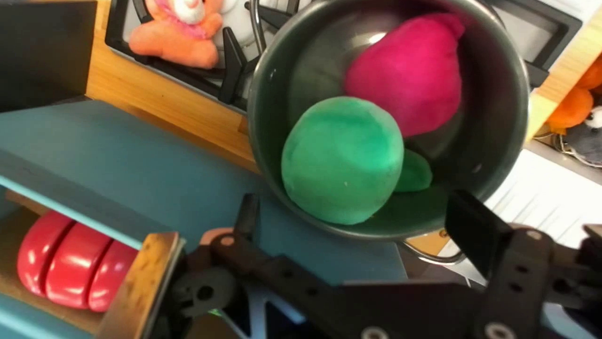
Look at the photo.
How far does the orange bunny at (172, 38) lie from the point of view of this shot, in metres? 0.222 m
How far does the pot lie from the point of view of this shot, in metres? 0.199 m
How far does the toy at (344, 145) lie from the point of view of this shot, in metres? 0.158 m
